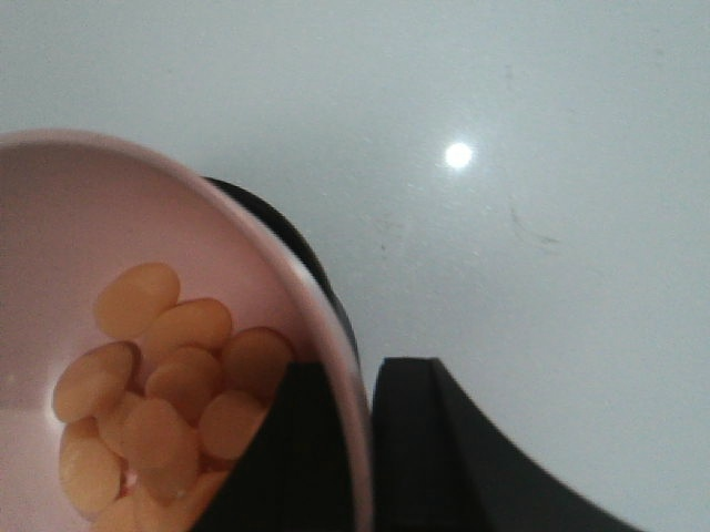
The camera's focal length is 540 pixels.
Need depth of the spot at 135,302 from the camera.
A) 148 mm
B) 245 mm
A
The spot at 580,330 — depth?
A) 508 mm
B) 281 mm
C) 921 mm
B
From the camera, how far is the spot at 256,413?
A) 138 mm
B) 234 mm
A
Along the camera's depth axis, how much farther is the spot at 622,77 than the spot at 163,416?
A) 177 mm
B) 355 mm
A
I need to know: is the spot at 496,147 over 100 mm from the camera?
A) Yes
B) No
A
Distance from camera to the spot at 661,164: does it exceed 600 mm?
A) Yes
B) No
B
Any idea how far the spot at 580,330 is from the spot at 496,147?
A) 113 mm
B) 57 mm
A
